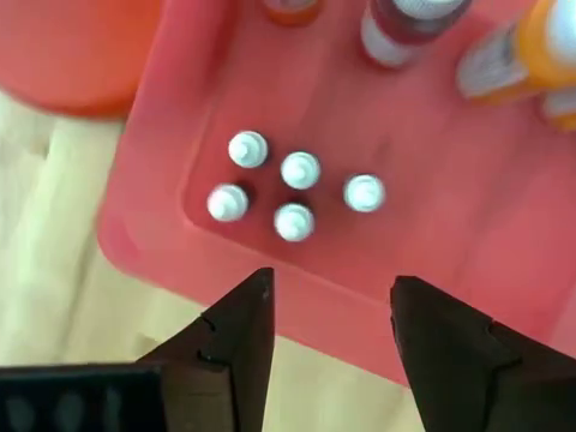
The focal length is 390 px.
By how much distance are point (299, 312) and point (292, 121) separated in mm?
113

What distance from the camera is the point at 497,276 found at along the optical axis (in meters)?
0.22

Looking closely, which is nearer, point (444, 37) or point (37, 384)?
point (37, 384)

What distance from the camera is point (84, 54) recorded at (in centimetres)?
19.2

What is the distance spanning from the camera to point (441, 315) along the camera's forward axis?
0.08m

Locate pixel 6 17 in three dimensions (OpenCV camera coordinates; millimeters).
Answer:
(-134, -95, 189)

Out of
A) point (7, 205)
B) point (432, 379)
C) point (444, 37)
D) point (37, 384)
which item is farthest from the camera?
point (7, 205)

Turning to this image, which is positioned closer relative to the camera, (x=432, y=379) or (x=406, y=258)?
(x=432, y=379)

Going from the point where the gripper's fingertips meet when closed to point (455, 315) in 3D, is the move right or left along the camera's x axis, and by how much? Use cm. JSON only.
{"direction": "right", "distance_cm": 1.9}

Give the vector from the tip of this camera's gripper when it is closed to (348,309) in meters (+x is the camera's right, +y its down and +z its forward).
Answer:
(0.023, 0.036, 0.124)

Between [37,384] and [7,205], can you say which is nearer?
[37,384]

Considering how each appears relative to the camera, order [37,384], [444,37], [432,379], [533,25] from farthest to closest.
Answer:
[444,37] → [533,25] → [432,379] → [37,384]

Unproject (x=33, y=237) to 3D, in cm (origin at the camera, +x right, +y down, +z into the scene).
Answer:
(-15.6, 1.3, 24.2)

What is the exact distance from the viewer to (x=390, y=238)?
0.22 metres

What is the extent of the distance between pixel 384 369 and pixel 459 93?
0.17 metres

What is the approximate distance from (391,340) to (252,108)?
0.524ft

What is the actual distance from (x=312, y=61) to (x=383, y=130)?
2.09 inches

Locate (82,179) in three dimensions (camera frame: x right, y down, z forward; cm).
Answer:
(-12.1, -2.2, 23.2)

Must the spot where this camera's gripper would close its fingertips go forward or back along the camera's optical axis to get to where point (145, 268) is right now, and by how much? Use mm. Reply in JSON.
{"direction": "forward", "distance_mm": 62}

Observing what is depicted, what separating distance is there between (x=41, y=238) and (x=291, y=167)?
0.557ft

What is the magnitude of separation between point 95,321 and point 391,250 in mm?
191

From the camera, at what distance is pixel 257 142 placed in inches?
7.06

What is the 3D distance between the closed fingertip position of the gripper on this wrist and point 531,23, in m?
0.11

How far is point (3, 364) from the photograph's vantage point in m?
0.26

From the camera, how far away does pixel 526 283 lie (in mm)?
220

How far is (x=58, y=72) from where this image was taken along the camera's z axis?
19.4 cm

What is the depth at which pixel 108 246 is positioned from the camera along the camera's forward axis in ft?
0.54
